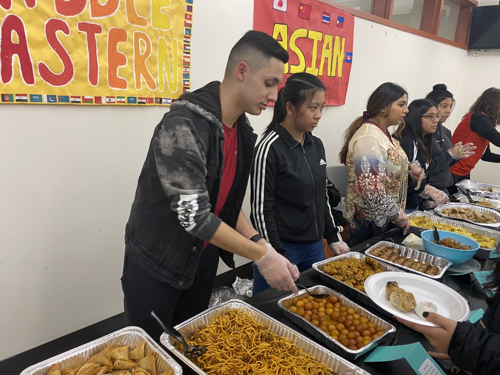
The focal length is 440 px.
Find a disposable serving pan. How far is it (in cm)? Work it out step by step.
Position in the image: (326, 336)
Opposite edges: (278, 301), (383, 341)
Size in the image = √((383 - 278)² + (341 - 301)²) = 112 px
Real size ≈ 30.7 cm
Depth = focal length × real size / size in the image = 440 × 30.7 / 112 = 120.6 cm
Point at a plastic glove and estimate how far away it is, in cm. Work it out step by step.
Position in the image: (277, 270)
Opposite edges: (264, 255), (297, 292)
Size in the image = √((297 - 264)² + (292 - 255)²) = 50 px
Real size ≈ 13.6 cm
Depth = focal length × real size / size in the image = 440 × 13.6 / 50 = 119.7 cm
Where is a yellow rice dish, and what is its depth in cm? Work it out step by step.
Position in the image: (455, 230)
Opposite edges: (410, 218), (495, 244)
Size in the image = √((495 - 410)² + (244 - 218)²) = 89 px
Real size ≈ 40.1 cm
Depth = focal length × real size / size in the image = 440 × 40.1 / 89 = 198.2 cm
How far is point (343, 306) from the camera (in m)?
1.295
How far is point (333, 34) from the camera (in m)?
2.701
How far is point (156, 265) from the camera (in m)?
1.236
